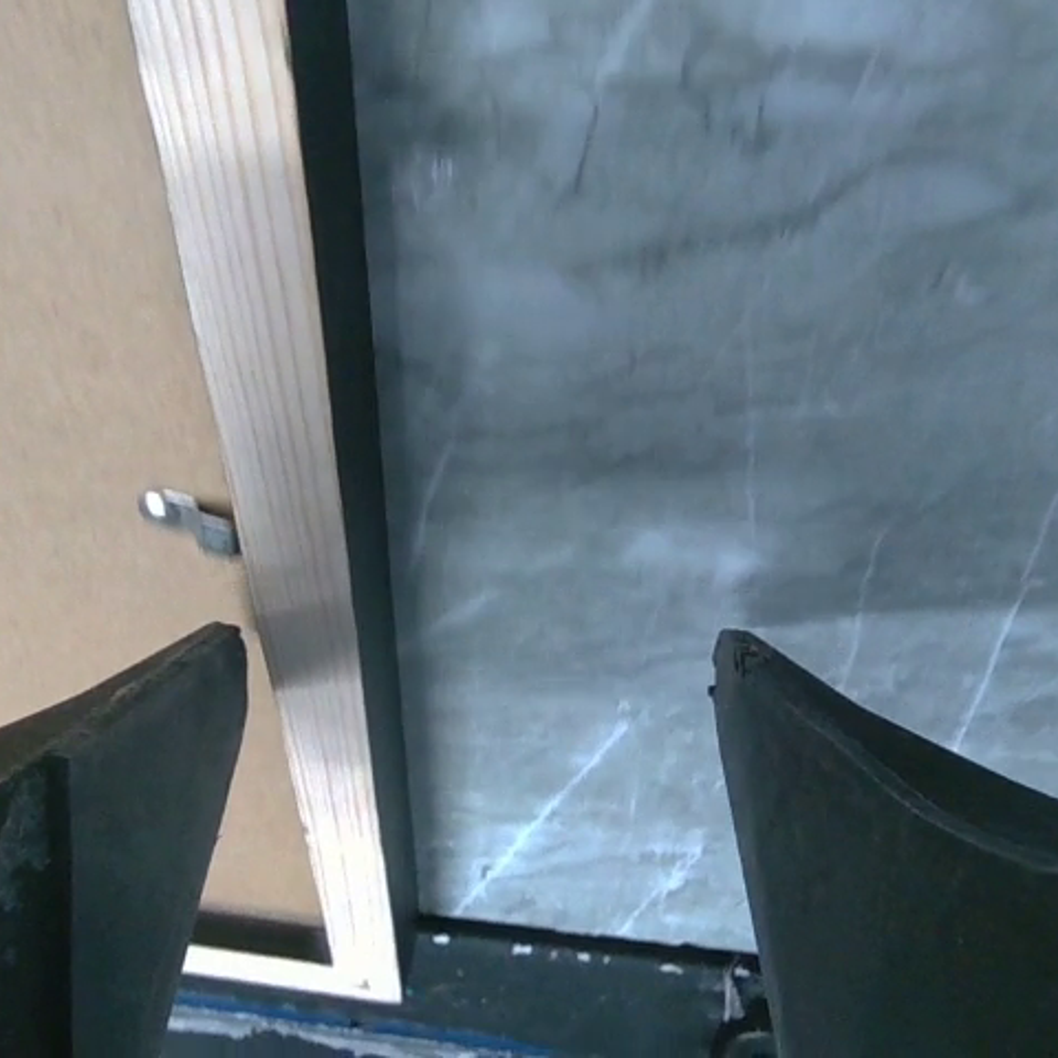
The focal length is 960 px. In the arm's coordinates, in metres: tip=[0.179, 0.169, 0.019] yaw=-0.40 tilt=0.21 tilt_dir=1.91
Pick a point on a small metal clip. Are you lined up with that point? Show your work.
Small metal clip: pixel (168, 508)
Where the gripper would land: (490, 586)
Gap right in the image: about -0.052 m
Gap up in the image: about 0.014 m
Image right, in the arm's axes = (cos(yaw), sin(yaw)) = (cos(-0.40), sin(-0.40)) = (0.921, -0.389)
Image up, in the arm's axes = (-sin(yaw), cos(yaw)) = (0.389, 0.921)
Move = gap right * image right + gap up * image up = -0.052 * (0.921, -0.389) + 0.014 * (0.389, 0.921) = (-0.042, 0.033) m
New position = tip + move = (0.179, 0.169) + (-0.042, 0.033) = (0.137, 0.202) m
Length of the move = sqrt((-0.042)^2 + 0.033^2) = 0.053 m
Lined up (within 0.02 m)? 0.053 >= 0.02, so no
